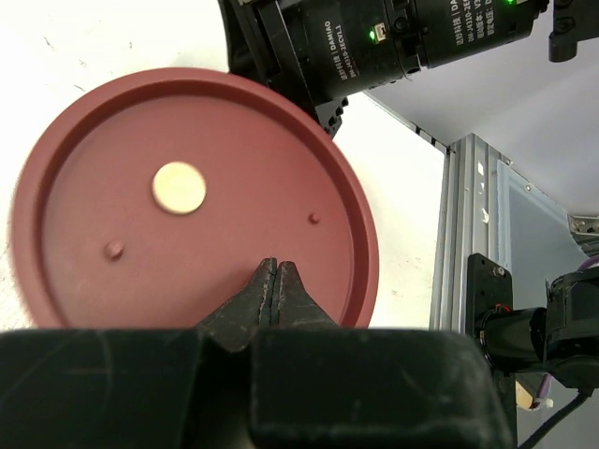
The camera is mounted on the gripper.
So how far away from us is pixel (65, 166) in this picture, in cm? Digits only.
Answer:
13.2
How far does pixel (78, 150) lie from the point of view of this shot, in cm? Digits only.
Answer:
13.6
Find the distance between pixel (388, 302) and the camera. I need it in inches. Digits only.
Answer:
13.9
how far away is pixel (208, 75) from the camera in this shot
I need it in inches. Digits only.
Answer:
6.5
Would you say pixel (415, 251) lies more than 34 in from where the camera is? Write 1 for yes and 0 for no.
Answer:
0
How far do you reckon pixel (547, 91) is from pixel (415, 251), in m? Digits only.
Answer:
0.270
